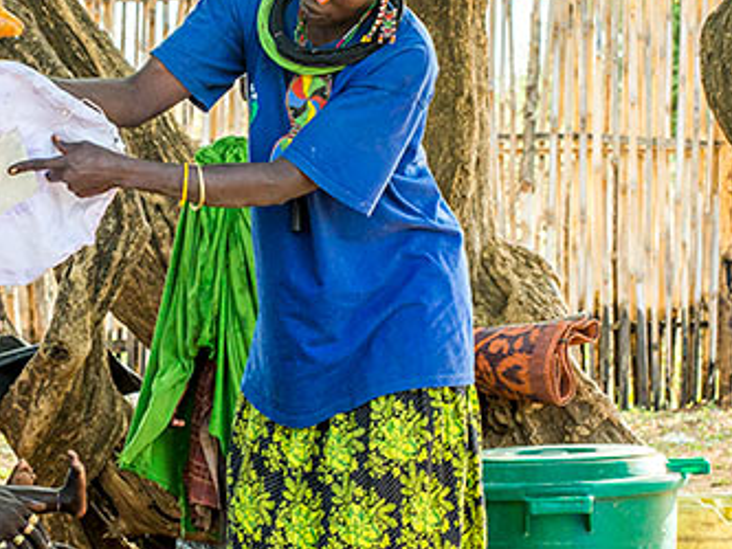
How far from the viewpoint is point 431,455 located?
4.04m

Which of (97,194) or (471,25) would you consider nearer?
(97,194)

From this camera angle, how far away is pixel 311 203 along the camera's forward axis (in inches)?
156

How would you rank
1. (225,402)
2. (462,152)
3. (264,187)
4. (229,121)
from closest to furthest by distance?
(264,187) < (225,402) < (462,152) < (229,121)

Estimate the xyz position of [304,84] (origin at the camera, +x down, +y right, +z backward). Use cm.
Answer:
(-36, -12, -393)

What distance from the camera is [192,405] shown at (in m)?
4.81

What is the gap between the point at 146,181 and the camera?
12.1 ft

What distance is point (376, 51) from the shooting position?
383 cm

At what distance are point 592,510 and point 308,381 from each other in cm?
86

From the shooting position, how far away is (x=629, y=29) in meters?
11.6

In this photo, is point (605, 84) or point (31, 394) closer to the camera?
point (31, 394)

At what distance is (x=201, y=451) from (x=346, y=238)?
1.06m

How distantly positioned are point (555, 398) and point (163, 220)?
114 cm

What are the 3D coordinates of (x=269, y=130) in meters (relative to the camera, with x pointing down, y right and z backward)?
(-0.28, -0.19, -4.00)

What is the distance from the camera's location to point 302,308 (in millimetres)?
3975

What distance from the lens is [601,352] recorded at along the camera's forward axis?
472 inches

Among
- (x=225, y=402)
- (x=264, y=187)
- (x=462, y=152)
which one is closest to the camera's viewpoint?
(x=264, y=187)

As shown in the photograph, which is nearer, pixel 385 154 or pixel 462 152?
pixel 385 154

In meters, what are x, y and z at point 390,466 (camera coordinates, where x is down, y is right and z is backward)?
(0.37, 0.05, -3.99)

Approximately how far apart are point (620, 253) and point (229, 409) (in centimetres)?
731

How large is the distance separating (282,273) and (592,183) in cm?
781

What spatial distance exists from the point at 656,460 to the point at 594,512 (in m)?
0.22

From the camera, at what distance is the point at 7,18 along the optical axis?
13.6ft
